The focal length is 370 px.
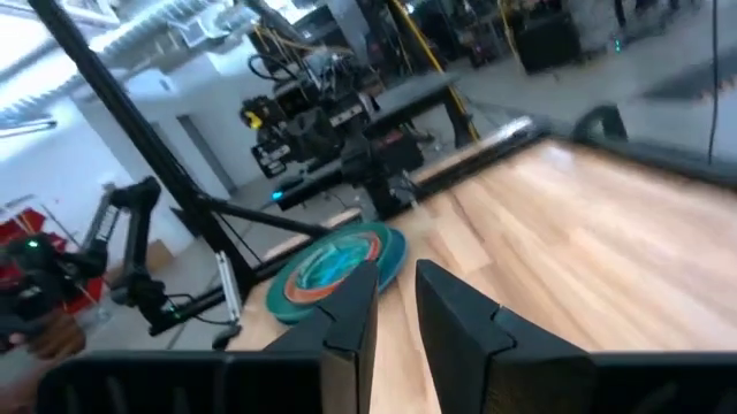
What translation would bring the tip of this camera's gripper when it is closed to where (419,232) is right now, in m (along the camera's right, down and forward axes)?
(0.087, 0.025, 0.564)

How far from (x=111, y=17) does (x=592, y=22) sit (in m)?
5.139

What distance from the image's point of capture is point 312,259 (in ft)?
2.256

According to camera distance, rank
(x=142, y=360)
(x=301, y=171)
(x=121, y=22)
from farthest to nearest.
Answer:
(x=121, y=22)
(x=301, y=171)
(x=142, y=360)

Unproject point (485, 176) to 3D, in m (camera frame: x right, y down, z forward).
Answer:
(0.239, -0.065, 0.744)

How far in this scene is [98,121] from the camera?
415.6 centimetres

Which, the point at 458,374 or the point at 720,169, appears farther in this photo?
the point at 720,169

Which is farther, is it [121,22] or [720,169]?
[121,22]

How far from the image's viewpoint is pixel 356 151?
762 mm

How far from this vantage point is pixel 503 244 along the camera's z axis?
1.716 ft

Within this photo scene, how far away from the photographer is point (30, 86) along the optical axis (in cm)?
387.2

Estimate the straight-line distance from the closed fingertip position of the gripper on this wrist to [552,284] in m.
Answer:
0.369

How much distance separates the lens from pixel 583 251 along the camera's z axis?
434 mm

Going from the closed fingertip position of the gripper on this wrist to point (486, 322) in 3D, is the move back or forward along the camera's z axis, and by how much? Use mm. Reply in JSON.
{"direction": "back", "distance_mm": 40}

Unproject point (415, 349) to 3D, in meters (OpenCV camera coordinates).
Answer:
(0.058, 0.163, 0.433)

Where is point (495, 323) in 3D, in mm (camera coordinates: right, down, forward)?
(24, 21, 69)

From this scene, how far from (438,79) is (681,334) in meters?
1.044

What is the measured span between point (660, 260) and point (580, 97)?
10.412ft

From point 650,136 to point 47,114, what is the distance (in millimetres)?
5339

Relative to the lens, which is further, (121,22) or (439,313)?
(121,22)

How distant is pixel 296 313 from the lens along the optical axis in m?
0.562

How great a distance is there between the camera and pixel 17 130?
3.786 metres

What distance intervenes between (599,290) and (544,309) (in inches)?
2.24

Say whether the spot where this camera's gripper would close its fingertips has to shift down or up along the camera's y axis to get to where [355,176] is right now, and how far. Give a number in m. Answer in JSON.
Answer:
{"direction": "up", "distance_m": 0.085}

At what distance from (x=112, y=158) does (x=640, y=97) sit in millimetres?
5032

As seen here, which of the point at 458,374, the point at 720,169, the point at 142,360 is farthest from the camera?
the point at 720,169

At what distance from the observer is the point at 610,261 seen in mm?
401
